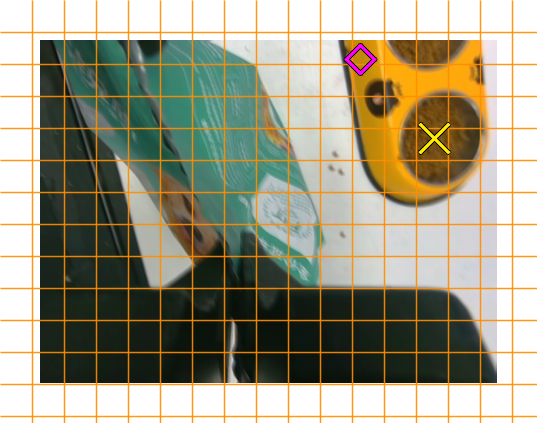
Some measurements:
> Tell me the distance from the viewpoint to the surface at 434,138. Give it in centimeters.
Depth: 44.7 cm.
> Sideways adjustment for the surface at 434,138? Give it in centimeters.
Probably 28.1 cm to the right.
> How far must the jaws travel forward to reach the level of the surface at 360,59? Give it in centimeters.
35.3 cm or so.
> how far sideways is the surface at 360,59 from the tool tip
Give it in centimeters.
16.8 cm to the right to line up with the surface at 360,59.
